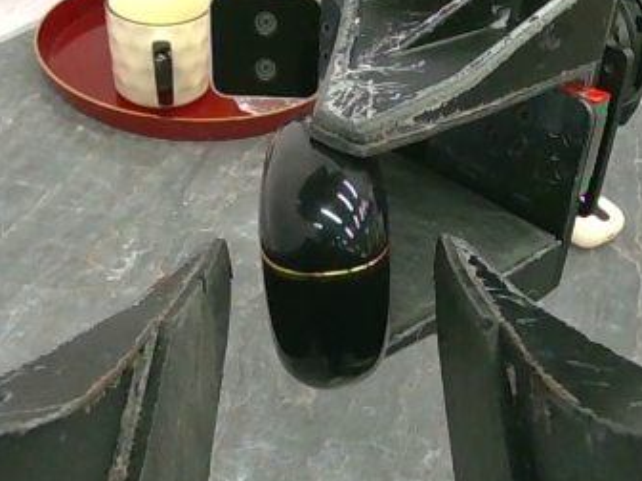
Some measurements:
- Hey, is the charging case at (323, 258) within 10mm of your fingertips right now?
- No.
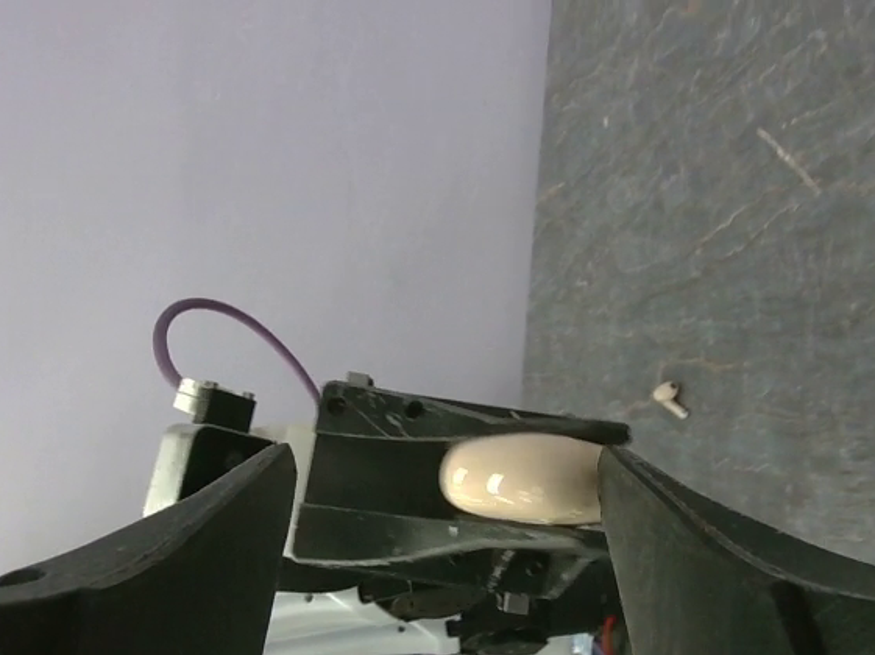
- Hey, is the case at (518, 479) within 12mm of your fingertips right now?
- No.
